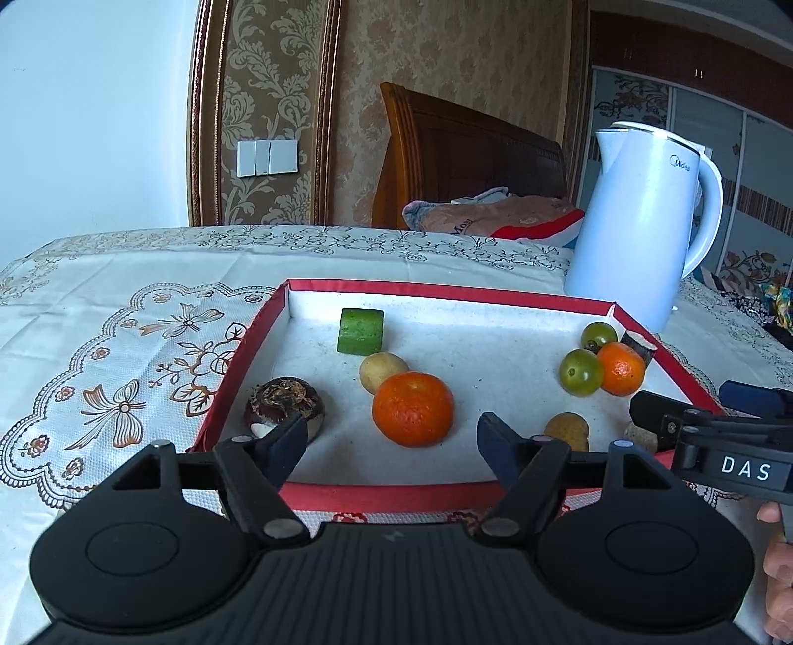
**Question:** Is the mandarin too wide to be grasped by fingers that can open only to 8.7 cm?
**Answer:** No.

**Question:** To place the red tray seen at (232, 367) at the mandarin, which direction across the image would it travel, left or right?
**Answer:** Right.

